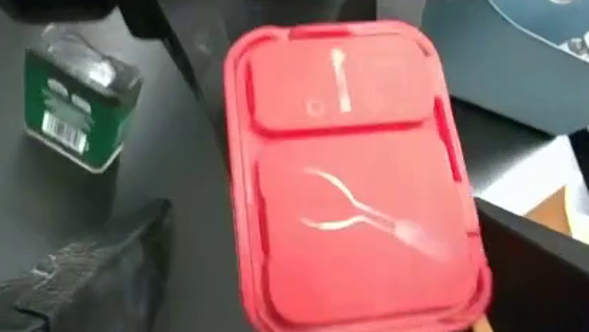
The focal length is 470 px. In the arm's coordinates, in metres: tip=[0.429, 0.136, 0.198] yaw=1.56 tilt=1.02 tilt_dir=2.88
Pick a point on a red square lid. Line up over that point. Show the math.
Red square lid: pixel (365, 274)
Going straight down, the gripper lands at: (325, 221)
Error right in the picture ~ -0.004 m
Error up in the picture ~ -0.020 m
Picture right, in the arm's axes = (cos(yaw), sin(yaw)) = (cos(1.56), sin(1.56)) = (0.011, 1.000)
Picture up, in the arm's axes = (-sin(yaw), cos(yaw)) = (-1.000, 0.011)
Move = error right * picture right + error up * picture up = -0.004 * (0.011, 1.000) + (-0.020) * (-1.000, 0.011) = (0.020, -0.004) m
Target = tip + move = (0.429, 0.136) + (0.020, -0.004) = (0.449, 0.132) m
Length of the move = sqrt(0.020**2 + (-0.004)**2) = 0.02040 m
Lined up before moving (within 0.02 m)? 0.02040 >= 0.02, so no
